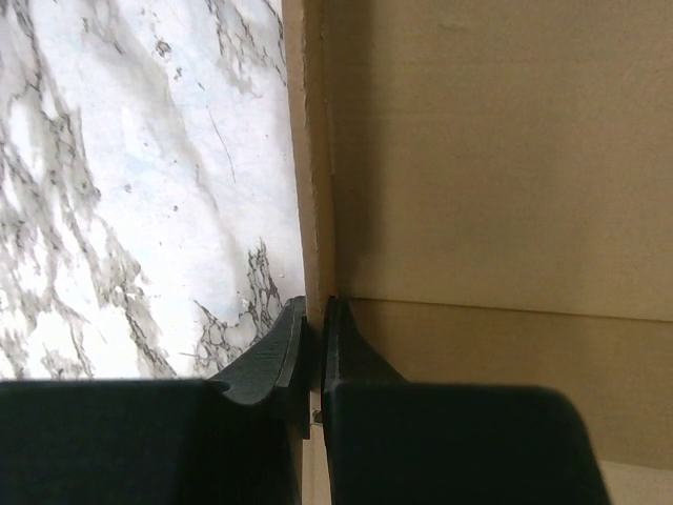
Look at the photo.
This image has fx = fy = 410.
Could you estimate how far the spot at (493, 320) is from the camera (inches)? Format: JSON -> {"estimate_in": 6.8}
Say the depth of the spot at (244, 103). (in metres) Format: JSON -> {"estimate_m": 0.192}
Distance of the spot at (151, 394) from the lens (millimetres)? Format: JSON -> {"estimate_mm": 33}
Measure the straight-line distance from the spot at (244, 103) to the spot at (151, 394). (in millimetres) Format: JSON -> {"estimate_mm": 181}
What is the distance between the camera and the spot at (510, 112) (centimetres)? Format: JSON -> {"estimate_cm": 14.1}
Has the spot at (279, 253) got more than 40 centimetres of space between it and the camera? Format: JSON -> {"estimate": false}
